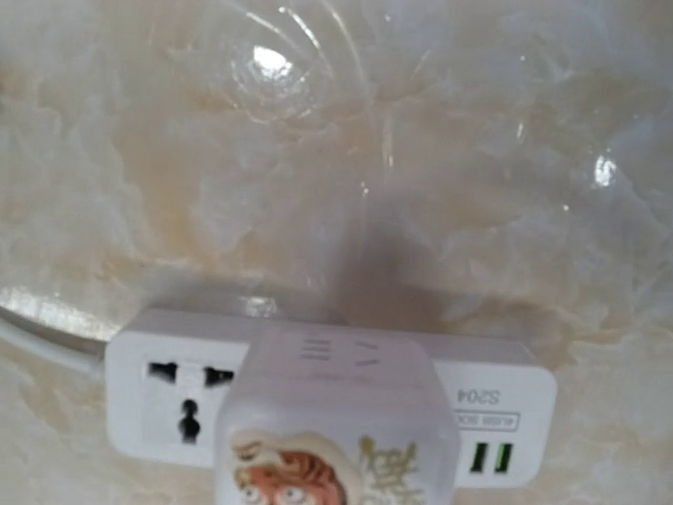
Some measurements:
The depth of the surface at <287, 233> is 199 millimeters.
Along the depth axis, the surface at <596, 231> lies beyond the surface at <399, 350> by 45 millimeters.
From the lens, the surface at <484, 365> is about 177 millimeters away.
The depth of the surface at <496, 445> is 181 millimeters.
